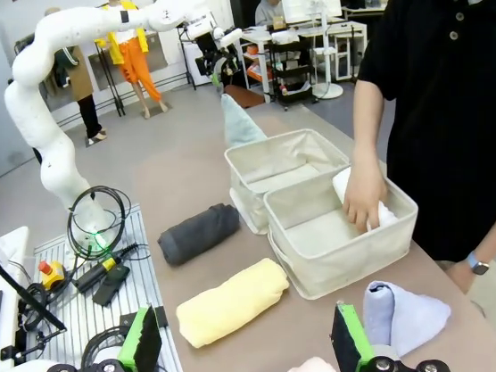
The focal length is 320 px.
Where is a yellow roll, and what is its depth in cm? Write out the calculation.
Pixel: (222, 309)
Edges: (180, 332), (285, 275)
Span in the image = √((285 - 180)² + (332 - 275)²) = 119 px
Physical span ≈ 23.5 cm
Depth = focal length · physical span / span in the image = 320 · 23.5 / 119 = 63.2 cm
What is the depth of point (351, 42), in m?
3.309
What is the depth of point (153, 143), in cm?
312.7
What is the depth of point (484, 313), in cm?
136.2
